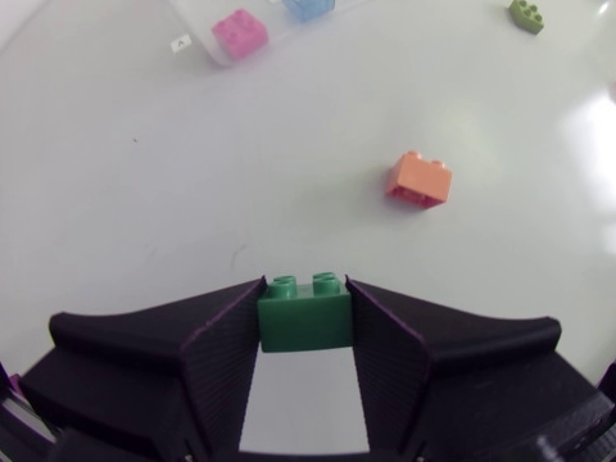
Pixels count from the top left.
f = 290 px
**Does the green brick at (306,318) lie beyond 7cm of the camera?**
yes

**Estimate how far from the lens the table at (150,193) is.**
18.6cm

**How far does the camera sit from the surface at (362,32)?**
19.0cm

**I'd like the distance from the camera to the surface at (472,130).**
18.0cm

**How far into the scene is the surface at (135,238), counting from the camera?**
18.4cm

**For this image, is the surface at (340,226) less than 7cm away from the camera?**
no

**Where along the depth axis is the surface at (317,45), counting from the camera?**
19.0cm

